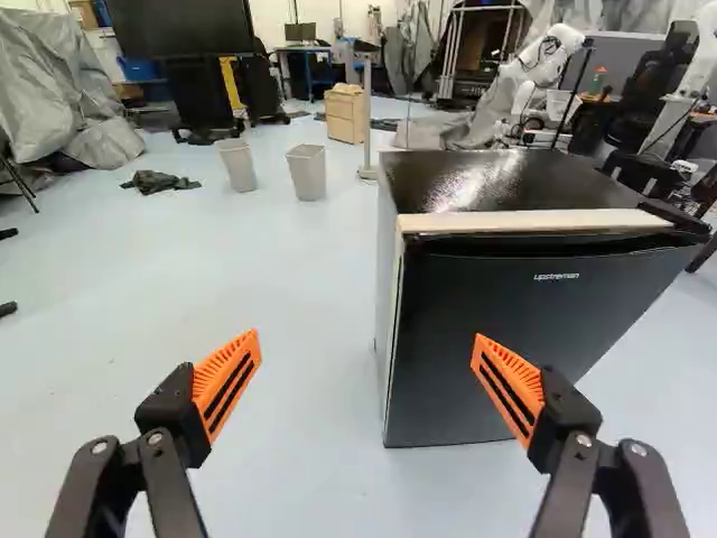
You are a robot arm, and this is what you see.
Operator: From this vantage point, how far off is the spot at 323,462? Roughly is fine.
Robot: About 0.8 meters
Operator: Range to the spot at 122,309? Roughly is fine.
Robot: About 1.3 meters
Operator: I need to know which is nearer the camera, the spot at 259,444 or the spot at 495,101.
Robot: The spot at 259,444
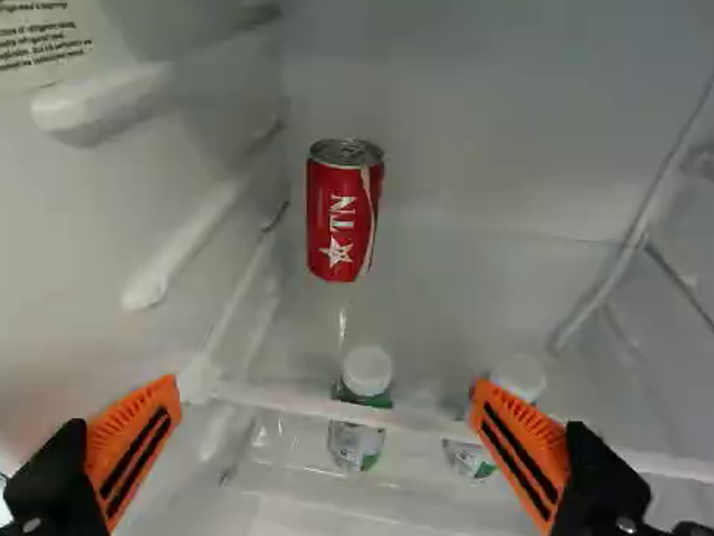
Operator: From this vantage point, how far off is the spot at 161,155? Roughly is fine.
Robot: About 0.2 meters
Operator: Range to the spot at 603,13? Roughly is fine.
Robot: About 0.3 meters
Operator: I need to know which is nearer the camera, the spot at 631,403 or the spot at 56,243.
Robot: The spot at 56,243
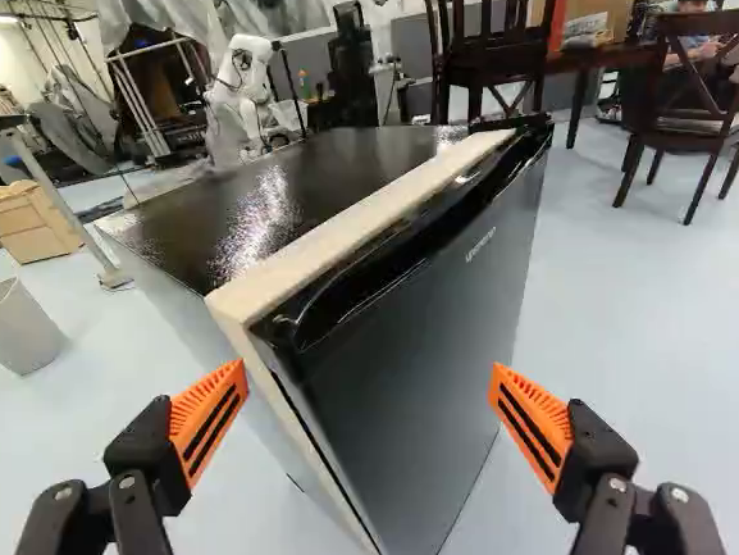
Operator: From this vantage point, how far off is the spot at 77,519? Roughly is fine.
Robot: About 0.1 meters
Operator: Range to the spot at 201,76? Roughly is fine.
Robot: About 4.2 meters
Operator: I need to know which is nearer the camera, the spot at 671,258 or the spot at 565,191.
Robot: The spot at 671,258
